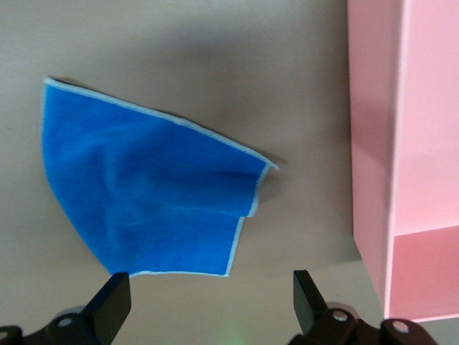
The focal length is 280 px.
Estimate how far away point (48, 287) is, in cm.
38.6
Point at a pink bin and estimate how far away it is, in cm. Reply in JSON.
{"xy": [404, 41], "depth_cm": 13.7}
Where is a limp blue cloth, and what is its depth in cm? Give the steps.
Position in the image: (156, 190)
Endpoints: (44, 164), (242, 225)
Apparent size = sqrt((242 - 44)^2 + (225 - 164)^2) = 207 px
Physical size: about 22.1 cm
Distance = focal length * physical size / apparent size = 280 * 22.1 / 207 = 29.9 cm
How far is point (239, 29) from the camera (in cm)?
22.7
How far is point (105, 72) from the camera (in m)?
0.24
